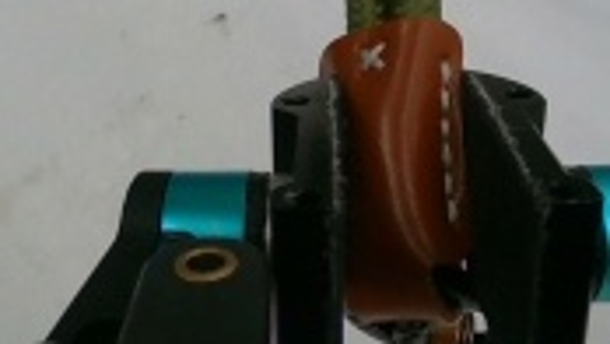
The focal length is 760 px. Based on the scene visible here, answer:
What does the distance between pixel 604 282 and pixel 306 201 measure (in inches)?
1.28

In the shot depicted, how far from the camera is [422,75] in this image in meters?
0.10

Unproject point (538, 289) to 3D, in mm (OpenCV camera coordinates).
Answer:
(24, 12, 79)

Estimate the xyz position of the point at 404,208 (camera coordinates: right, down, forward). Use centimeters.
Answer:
(1.3, 0.5, 9.7)

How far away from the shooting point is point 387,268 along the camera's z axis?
0.10 metres

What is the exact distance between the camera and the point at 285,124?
0.329 ft

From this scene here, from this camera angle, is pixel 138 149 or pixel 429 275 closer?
pixel 429 275

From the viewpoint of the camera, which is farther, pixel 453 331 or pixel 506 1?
pixel 506 1

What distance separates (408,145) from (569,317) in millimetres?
30

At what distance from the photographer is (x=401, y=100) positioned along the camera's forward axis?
0.331ft

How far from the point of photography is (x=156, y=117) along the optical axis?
0.31 meters

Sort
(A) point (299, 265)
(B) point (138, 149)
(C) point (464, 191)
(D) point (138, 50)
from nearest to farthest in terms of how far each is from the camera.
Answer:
(A) point (299, 265) < (C) point (464, 191) < (B) point (138, 149) < (D) point (138, 50)

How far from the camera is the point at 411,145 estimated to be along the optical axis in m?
0.10

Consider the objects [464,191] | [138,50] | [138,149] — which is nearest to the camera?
[464,191]

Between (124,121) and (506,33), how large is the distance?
161 millimetres

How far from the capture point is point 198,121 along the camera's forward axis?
0.31 metres

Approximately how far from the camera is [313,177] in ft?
0.27

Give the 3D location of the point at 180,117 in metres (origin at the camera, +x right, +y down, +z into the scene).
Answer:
(-0.050, -0.022, 0.309)

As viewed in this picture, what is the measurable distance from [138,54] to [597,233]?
0.28m

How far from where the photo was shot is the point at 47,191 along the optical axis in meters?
0.30

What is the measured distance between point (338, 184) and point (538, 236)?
0.070 ft

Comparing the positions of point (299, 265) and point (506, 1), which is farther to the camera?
point (506, 1)

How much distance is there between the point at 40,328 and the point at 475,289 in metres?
0.21
